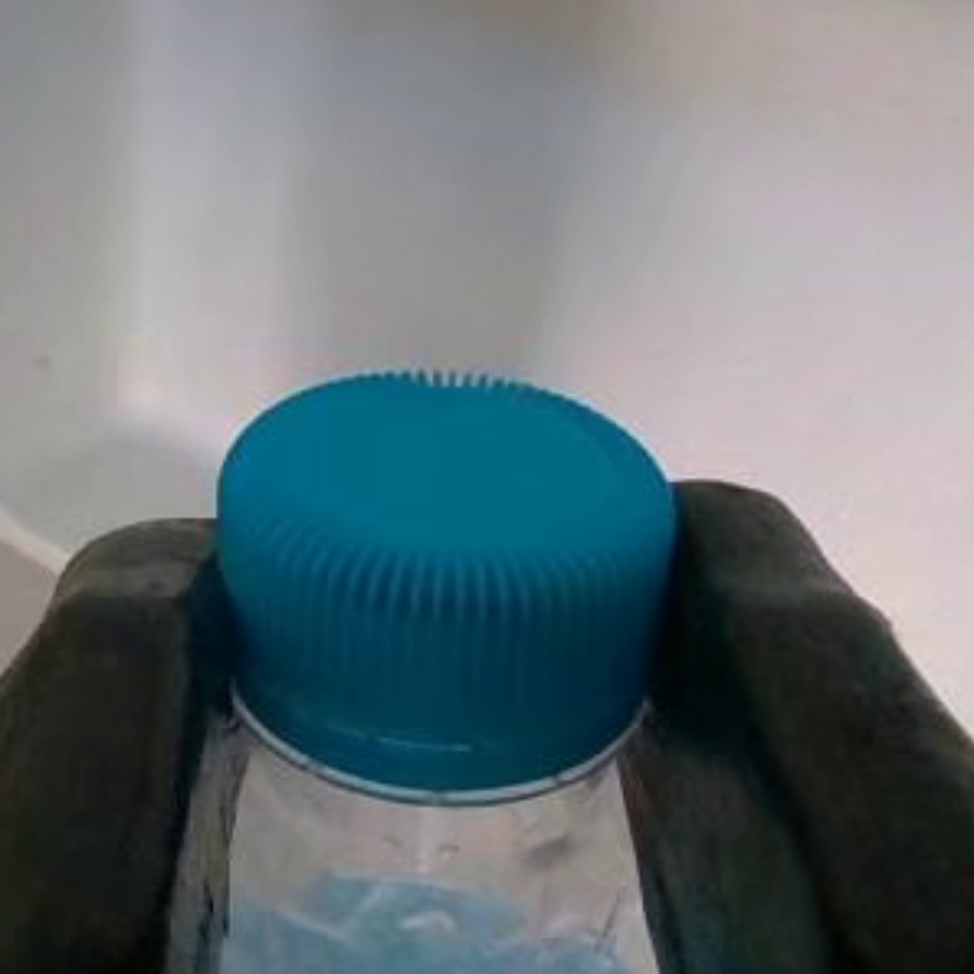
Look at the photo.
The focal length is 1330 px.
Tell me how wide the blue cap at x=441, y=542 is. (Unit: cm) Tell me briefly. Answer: Around 2.6 cm, I'd say.
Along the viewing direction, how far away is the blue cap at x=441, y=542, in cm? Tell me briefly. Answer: 7.7 cm, roughly.
